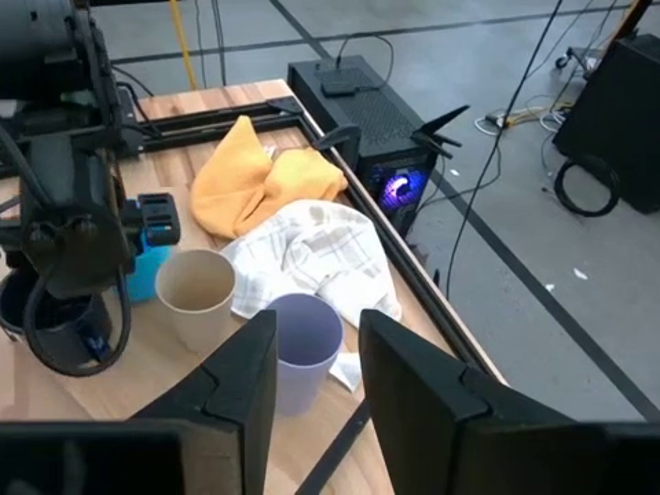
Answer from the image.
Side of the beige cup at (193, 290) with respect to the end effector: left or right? left
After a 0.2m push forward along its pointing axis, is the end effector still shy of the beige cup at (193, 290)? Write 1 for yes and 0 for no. 1
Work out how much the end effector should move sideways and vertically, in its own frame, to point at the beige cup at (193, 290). left by 0.110m; down by 0.161m
